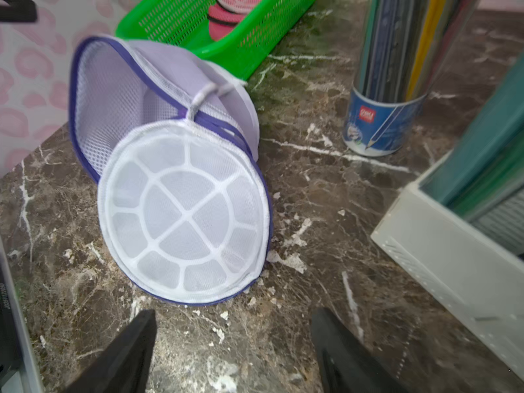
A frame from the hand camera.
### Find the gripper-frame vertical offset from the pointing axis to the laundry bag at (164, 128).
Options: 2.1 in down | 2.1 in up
2.1 in up

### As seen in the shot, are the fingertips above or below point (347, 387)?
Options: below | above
above

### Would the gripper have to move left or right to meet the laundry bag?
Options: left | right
left

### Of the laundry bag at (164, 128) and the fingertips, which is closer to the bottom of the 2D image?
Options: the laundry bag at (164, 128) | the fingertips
the fingertips

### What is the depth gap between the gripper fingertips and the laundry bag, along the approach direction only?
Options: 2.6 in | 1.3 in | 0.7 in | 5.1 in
5.1 in

